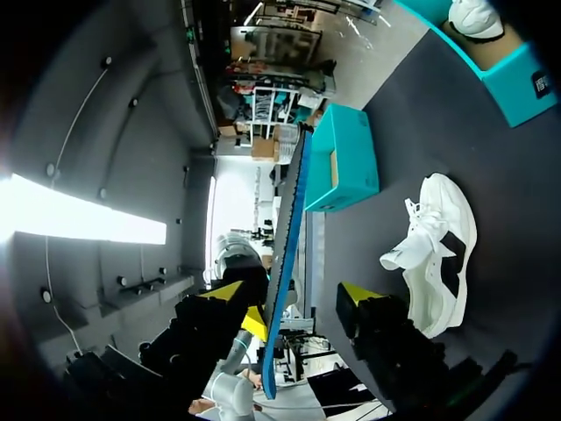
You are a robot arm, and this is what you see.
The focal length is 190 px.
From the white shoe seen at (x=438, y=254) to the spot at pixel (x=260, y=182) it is 4.56 m.
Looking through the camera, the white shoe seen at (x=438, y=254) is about 0.20 m away.
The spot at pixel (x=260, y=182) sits 4.56 m from the camera.
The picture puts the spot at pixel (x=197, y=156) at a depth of 4.69 m.
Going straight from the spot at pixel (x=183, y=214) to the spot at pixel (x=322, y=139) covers 4.87 m.
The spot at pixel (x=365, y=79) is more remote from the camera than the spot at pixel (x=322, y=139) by 0.94 m.
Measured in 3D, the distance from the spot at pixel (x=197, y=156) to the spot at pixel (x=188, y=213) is 1.69 m.
